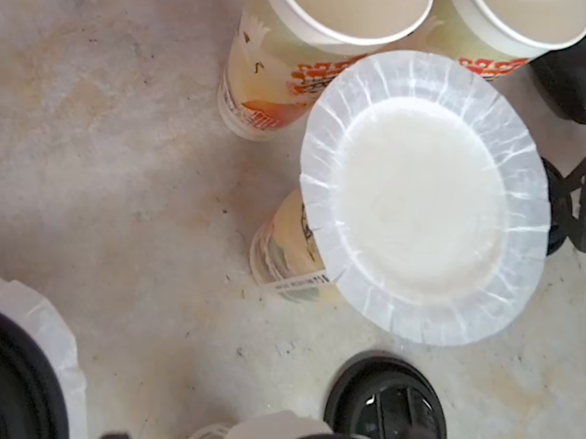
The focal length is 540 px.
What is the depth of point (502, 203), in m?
0.240
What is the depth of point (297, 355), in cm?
36.5
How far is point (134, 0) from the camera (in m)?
0.406
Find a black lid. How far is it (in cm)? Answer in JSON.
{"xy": [382, 398], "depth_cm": 35.6}
